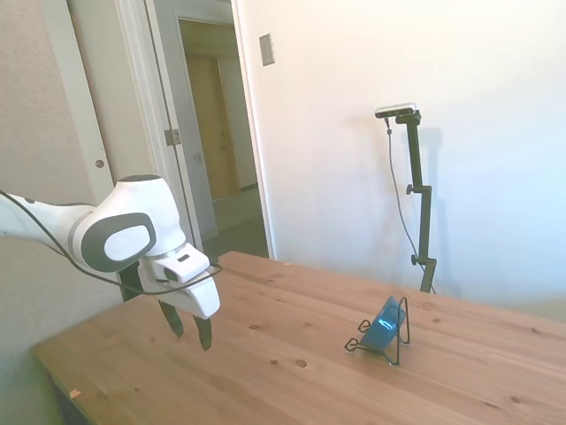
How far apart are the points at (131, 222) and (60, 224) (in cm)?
12.9
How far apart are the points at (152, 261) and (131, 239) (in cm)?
8.1
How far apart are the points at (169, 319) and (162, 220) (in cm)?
24.9
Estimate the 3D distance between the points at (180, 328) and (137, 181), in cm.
34.0
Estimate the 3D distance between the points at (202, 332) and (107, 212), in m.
0.285
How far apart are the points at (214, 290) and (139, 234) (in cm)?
16.3
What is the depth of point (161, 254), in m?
0.594
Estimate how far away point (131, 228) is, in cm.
52.5
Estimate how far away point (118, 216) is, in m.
0.524
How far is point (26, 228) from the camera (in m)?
0.526
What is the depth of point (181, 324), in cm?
73.3
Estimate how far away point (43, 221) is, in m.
0.546
